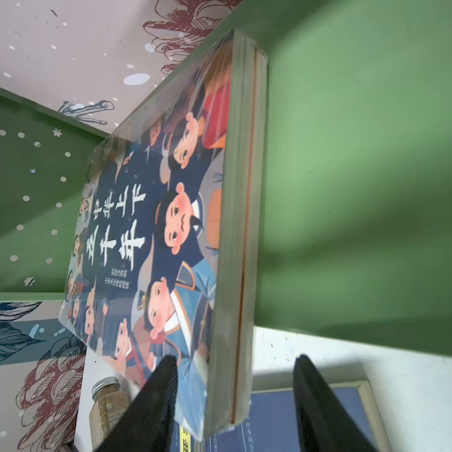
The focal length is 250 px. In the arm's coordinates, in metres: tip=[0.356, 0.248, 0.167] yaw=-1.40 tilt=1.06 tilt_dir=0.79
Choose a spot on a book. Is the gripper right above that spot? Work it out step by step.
Book: pixel (162, 283)
Going straight down, the gripper lands at: (274, 358)
Gap right in the image ≈ -0.045 m
Gap up in the image ≈ 0.031 m
Image right, in the arm's axes = (cos(yaw), sin(yaw)) = (cos(-1.40), sin(-1.40)) = (0.170, -0.985)
Image up, in the arm's axes = (-sin(yaw), cos(yaw)) = (0.985, 0.170)
Move = gap right · image right + gap up · image up = -0.045 · (0.170, -0.985) + 0.031 · (0.985, 0.170) = (0.023, 0.050) m
Goal = tip + move = (0.356, 0.248) + (0.023, 0.050) = (0.379, 0.298) m
Length of the move = √(0.023² + 0.050²) = 0.055 m
Lined up (within 0.02 m)? 0.055 ≥ 0.02, so no
